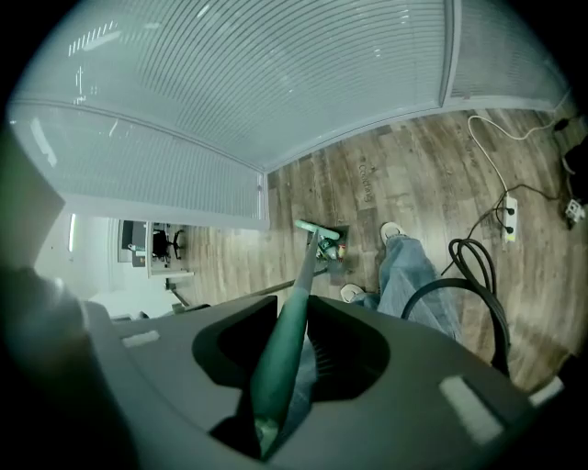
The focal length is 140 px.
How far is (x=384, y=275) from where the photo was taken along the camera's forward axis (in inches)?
16.96

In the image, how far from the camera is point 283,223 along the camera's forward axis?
0.94m

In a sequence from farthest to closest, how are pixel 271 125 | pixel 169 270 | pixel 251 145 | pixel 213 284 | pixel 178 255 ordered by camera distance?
pixel 169 270 → pixel 178 255 → pixel 213 284 → pixel 251 145 → pixel 271 125

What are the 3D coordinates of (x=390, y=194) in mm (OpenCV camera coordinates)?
(467, -175, 583)

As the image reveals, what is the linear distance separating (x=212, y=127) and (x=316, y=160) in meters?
0.64

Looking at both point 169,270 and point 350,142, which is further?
point 169,270

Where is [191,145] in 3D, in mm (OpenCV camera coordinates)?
(-579, -476, 597)

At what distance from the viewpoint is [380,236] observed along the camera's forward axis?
604 millimetres

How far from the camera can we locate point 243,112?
1.722ft

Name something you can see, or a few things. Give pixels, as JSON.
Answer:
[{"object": "green broom handle", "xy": [292, 321]}]

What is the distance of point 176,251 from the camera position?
2.78 metres

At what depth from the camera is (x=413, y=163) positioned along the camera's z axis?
1.690 feet

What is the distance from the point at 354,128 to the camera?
660 millimetres

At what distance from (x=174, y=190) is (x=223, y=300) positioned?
1.33 m

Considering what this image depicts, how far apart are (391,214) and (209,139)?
1.06 metres

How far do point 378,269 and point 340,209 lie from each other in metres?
0.36

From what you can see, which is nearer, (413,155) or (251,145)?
(413,155)

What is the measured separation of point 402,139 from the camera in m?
0.54
